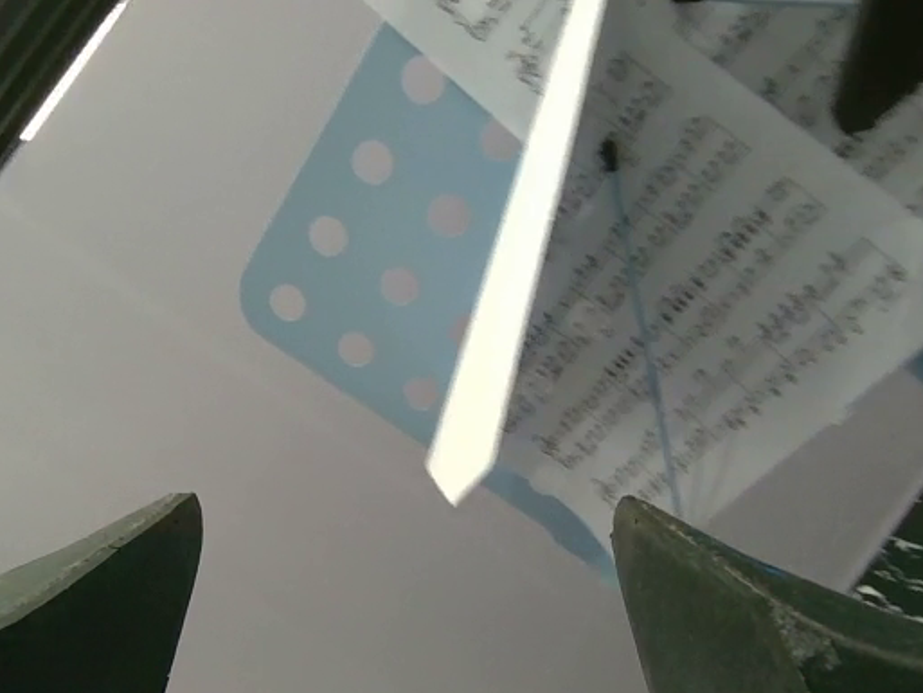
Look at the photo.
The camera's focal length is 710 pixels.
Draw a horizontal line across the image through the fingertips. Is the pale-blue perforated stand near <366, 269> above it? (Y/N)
Y.
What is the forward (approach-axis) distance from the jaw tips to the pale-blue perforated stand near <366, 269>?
Around 204 mm to go.
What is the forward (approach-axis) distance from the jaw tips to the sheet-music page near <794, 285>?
Around 163 mm to go.
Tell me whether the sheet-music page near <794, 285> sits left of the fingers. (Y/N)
N
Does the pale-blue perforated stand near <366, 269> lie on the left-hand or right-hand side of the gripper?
Pretty sure it's left.
